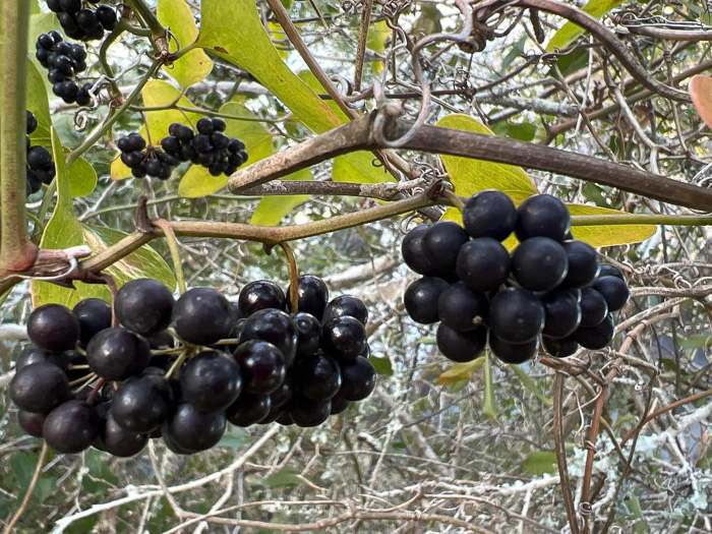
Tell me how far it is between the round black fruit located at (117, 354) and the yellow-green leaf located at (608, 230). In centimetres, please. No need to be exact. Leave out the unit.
7
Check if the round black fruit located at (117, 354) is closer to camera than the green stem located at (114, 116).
Yes
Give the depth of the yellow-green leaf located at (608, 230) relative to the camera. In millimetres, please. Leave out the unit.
149
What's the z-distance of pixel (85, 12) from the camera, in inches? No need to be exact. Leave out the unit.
8
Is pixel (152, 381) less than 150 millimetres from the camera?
Yes
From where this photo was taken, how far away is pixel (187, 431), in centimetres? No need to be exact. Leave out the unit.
12
